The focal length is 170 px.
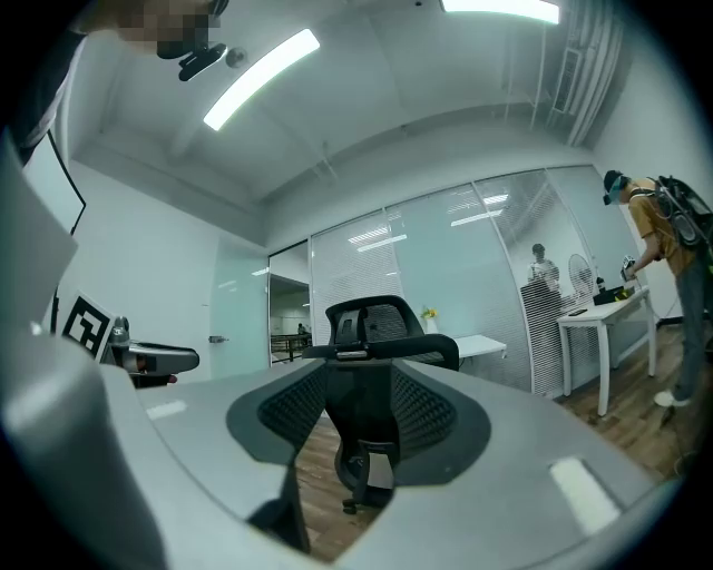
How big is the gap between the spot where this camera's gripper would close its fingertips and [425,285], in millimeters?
1578

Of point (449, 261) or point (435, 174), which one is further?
point (435, 174)

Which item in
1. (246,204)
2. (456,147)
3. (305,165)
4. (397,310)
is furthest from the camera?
(246,204)

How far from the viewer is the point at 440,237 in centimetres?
155.7

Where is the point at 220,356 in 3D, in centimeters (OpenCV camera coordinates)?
(-159.9, 88.0, 154.5)

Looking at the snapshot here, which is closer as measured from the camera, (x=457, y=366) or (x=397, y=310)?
(x=457, y=366)

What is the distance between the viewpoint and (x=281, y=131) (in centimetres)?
159.1

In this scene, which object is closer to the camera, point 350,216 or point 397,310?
point 397,310

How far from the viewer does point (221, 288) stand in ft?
5.811

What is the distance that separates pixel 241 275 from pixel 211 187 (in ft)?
4.782

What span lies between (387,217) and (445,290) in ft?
3.326

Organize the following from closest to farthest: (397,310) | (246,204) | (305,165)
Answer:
(397,310) < (305,165) < (246,204)

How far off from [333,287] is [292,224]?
4.354ft

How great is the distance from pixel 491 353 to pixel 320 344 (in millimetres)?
1752

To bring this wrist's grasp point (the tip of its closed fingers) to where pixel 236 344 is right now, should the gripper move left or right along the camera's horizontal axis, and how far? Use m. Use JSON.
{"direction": "left", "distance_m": 1.511}

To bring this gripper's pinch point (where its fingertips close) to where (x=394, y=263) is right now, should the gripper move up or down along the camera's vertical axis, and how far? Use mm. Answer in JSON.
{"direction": "up", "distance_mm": 241}

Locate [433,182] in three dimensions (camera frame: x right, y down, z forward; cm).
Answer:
(87.9, -114.4, 167.5)

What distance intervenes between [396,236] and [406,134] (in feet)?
5.264

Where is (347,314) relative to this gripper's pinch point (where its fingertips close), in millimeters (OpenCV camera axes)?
(-23, 42, 371)

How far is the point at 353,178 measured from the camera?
2.155 meters

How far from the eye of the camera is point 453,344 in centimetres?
37.2

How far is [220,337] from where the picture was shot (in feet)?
5.212

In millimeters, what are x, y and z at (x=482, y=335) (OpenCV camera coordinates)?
(1099, 476, 1239)

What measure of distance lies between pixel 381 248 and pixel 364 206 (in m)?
0.626

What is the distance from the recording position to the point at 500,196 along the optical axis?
1.340 meters

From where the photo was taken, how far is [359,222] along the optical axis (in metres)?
1.986

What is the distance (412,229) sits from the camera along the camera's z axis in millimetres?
1691
